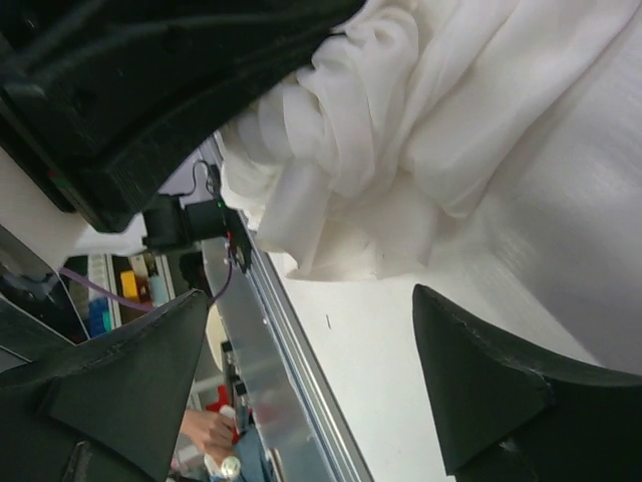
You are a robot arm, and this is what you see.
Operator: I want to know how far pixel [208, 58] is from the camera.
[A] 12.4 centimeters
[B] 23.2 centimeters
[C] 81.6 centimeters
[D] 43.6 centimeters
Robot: A
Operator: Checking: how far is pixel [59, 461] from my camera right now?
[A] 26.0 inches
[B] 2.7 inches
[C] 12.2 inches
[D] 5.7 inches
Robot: B
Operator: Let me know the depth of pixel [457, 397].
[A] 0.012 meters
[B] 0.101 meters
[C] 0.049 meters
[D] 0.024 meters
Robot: B
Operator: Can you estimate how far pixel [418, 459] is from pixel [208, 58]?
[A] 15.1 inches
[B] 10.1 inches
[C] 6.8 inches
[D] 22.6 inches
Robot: B
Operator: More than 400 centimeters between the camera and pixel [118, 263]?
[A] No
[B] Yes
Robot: A
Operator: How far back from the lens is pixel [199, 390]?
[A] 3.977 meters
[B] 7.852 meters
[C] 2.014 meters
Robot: C
